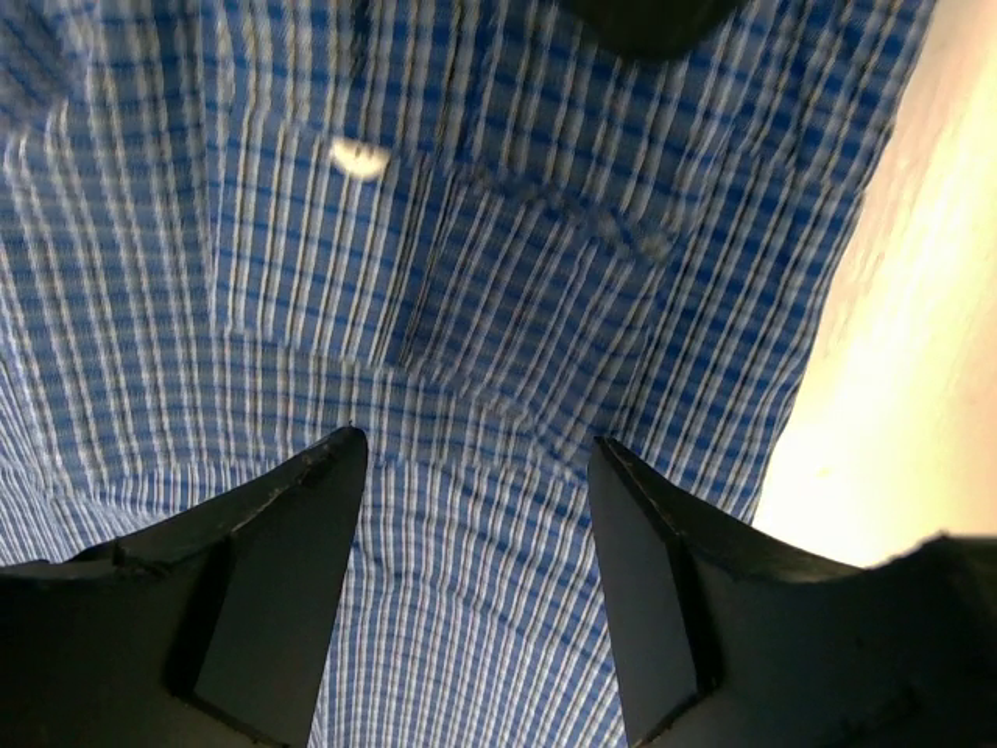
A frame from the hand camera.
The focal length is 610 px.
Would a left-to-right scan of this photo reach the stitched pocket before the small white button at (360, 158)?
no

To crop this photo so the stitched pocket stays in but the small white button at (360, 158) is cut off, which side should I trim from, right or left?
left

